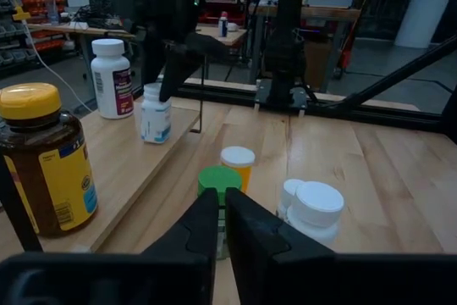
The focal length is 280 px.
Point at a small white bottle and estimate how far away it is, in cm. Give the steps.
Pixel: (110, 64)
Opposite edges: (107, 39), (116, 118)
Apparent span = √((116 - 107)² + (118 - 39)²) = 80 px
Physical span ≈ 13.2 cm
Depth = focal length × physical span / apparent span = 280 × 13.2 / 80 = 46.2 cm
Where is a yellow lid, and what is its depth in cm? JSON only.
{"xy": [25, 101], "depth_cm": 20.8}
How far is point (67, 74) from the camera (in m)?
3.373
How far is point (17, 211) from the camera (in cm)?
17.0
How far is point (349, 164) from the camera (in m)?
0.483
